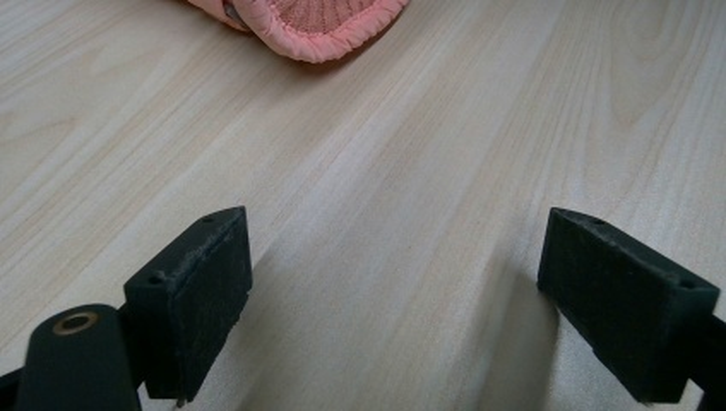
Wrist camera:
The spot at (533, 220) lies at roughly 114 millimetres from the camera.
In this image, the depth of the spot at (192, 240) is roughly 71 millimetres.
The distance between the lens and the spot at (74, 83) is 139 millimetres.
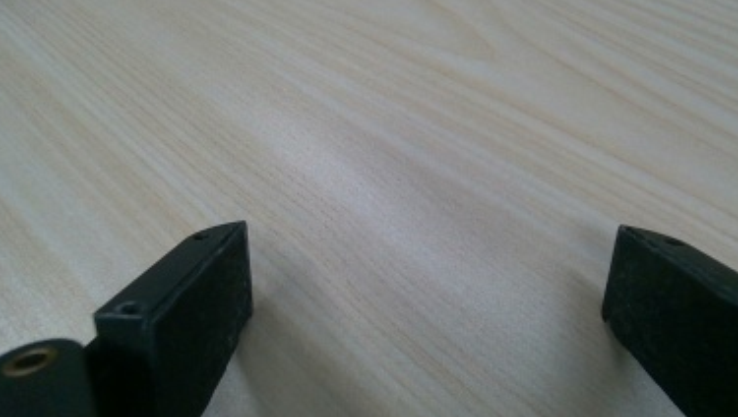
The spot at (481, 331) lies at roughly 100 millimetres from the camera.
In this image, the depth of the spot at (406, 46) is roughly 145 millimetres.
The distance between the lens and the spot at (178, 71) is 142 millimetres.
